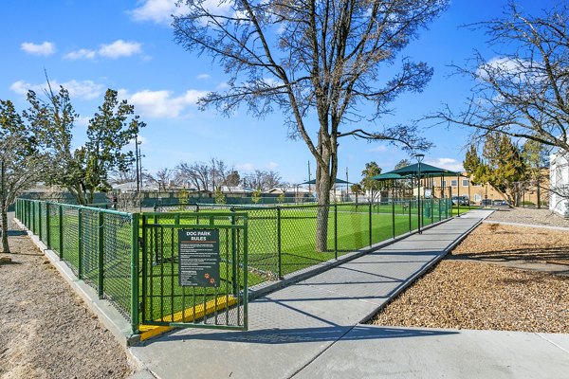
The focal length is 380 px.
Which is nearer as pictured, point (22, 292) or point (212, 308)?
point (212, 308)

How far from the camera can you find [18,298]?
5.95 metres

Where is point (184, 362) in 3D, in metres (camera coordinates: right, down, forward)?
(-0.97, 1.67, 3.65)

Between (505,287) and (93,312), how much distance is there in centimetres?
662

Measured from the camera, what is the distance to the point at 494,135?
19.8 feet

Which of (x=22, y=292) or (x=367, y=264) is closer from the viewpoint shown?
(x=22, y=292)

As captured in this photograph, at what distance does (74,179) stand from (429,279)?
44.5ft

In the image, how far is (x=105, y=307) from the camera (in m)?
5.12

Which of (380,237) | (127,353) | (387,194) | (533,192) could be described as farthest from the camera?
(387,194)

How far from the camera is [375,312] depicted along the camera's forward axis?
5.10 m

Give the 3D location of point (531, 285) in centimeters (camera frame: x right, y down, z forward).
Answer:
(435, 169, 666)

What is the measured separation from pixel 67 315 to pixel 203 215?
2.52 metres

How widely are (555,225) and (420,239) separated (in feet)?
30.1

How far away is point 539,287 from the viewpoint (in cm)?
655

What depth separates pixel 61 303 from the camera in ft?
18.8

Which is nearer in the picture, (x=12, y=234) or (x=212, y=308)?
(x=212, y=308)

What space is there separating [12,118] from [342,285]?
17092mm

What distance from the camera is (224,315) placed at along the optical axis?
492 centimetres

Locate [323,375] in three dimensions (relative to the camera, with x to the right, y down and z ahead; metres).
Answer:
(0.35, 1.68, 3.41)

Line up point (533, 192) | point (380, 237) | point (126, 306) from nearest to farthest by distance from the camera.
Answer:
point (126, 306), point (533, 192), point (380, 237)

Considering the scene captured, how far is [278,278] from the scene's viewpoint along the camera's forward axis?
6.69 meters

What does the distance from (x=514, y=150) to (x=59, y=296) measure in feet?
25.5

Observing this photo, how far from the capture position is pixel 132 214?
427 centimetres
